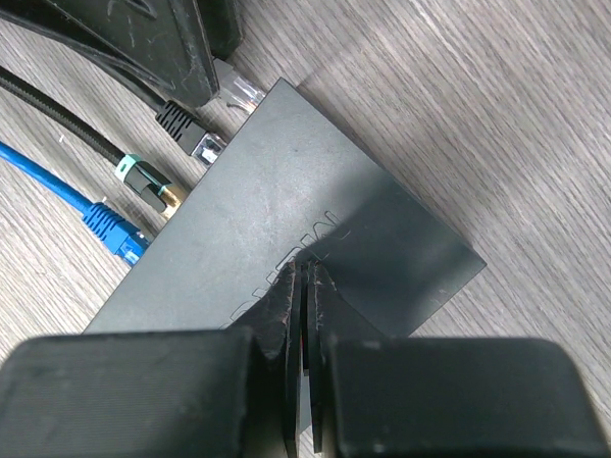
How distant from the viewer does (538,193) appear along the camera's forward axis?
15.5 centimetres

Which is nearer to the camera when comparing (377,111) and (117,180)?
(377,111)

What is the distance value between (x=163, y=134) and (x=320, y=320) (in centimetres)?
12.8

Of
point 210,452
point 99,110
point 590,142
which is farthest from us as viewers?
point 99,110

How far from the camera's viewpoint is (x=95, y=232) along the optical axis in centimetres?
17.6

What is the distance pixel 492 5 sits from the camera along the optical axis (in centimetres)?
14.6

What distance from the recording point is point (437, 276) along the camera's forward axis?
14.3 cm

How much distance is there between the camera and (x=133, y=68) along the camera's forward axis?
13.5 centimetres

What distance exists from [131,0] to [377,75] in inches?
3.56

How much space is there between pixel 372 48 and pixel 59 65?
14.2 centimetres

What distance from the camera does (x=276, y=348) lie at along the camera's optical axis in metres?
0.07

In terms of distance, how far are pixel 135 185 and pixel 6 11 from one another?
7.2 centimetres

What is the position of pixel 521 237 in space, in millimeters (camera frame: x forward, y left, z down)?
(159, -88, 3)

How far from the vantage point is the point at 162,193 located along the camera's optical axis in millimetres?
167

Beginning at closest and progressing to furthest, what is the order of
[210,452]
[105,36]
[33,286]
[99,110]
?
[210,452]
[105,36]
[99,110]
[33,286]

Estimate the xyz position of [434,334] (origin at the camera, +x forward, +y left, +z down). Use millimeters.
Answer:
(174, -56, 46)

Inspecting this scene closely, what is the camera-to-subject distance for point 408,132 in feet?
0.53

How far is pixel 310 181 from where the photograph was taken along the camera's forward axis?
5.75 inches

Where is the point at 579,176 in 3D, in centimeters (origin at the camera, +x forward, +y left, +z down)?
(15.1, -10.6, -2.0)

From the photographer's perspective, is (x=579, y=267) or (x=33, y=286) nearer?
(x=579, y=267)

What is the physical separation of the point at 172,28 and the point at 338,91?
0.223 ft

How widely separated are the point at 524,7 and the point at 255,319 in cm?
14.7

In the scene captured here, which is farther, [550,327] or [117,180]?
[117,180]
